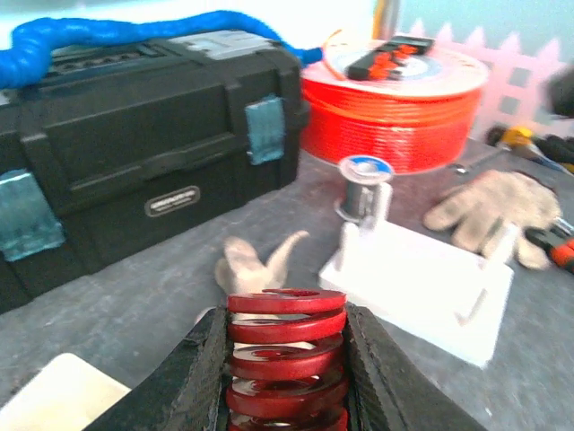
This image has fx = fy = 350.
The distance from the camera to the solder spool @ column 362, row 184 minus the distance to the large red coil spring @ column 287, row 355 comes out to 33.4 cm.
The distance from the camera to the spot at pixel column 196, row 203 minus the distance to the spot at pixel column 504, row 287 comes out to 7.1 cm.
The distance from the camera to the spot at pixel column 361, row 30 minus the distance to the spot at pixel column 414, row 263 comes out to 35.4 cm.
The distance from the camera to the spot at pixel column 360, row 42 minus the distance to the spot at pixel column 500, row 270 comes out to 32.1 cm.
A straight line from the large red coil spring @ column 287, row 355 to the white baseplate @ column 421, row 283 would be 29.4 cm long.
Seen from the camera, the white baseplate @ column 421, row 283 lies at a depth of 34.4 cm.
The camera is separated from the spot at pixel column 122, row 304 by 34.6 cm.
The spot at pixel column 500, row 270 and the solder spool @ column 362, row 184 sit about 17.0 cm from each other.
